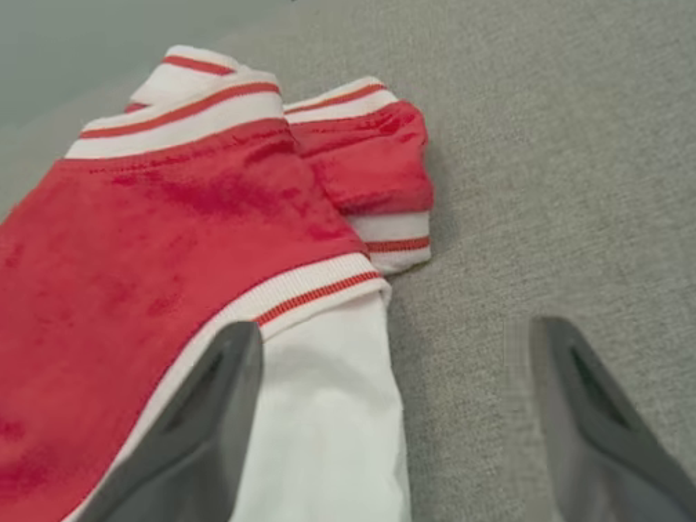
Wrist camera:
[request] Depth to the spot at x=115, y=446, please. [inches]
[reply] 7.9 in
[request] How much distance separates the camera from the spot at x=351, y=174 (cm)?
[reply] 21.4 cm
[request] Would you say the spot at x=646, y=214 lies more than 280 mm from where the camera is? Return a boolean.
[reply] false
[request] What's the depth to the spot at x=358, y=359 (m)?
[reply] 0.172 m
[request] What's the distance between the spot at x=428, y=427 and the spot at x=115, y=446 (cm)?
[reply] 9.2 cm
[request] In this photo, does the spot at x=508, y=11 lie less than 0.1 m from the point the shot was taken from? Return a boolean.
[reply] false
